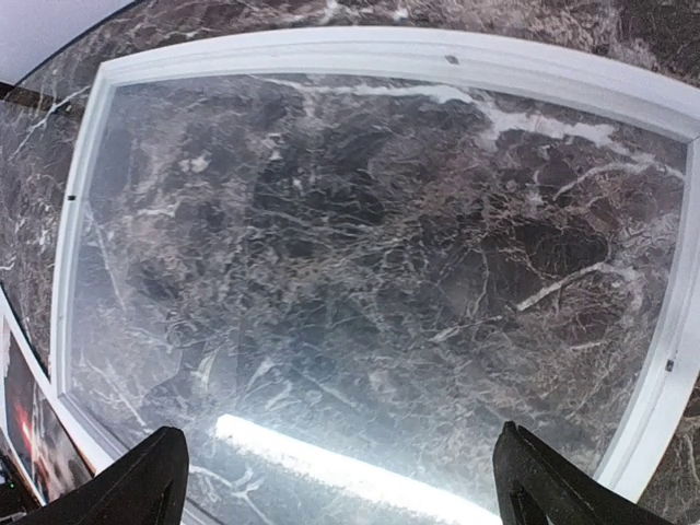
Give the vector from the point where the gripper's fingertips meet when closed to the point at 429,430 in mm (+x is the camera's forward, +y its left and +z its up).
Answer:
(62, -40, -24)

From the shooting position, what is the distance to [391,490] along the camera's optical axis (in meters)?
0.16

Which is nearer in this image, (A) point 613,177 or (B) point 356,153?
(A) point 613,177

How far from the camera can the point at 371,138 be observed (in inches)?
6.68

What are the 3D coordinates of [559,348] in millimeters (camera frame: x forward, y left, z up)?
(134, -91, -35)

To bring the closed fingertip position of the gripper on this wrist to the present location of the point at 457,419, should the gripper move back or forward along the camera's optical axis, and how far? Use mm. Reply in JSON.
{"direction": "forward", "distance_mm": 57}

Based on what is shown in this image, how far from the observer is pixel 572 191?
0.436 feet

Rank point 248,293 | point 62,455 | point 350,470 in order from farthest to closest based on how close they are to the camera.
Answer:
point 62,455, point 248,293, point 350,470

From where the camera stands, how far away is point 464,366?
0.495 ft

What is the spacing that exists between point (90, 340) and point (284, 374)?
206 millimetres

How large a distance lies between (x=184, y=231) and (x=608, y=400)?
0.800ft

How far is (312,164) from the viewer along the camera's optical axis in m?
0.18

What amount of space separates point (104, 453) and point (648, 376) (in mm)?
370

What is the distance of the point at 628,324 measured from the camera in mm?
122

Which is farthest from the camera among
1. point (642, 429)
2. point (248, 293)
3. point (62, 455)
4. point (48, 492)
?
point (48, 492)

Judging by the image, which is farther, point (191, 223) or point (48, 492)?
point (48, 492)

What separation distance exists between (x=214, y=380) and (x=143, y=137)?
18.1cm

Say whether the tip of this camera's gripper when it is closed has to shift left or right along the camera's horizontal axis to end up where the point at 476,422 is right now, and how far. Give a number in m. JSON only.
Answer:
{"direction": "right", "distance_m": 0.059}

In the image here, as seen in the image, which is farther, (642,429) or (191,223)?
(191,223)

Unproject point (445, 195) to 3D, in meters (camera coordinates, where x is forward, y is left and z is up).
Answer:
(0.156, -0.045, 0.029)

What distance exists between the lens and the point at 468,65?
0.14 meters

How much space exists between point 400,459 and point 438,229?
10.9cm

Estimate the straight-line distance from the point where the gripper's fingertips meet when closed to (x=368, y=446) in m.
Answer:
0.08

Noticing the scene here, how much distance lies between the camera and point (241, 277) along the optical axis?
0.654 feet

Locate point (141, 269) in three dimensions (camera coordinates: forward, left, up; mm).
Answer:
(238, 139, -4)

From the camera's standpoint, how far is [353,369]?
172 millimetres

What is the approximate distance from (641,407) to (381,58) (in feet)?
0.63
